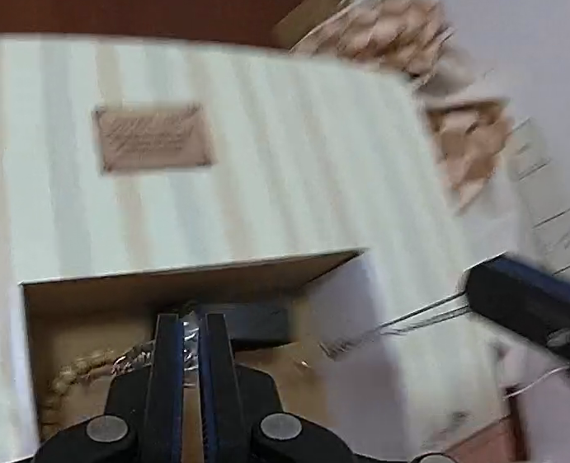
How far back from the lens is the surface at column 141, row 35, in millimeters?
Its depth is about 896 mm.
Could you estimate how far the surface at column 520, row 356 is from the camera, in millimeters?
I'd estimate 769 mm.
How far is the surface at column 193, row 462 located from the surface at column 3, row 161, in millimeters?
My estimate is 202 mm.
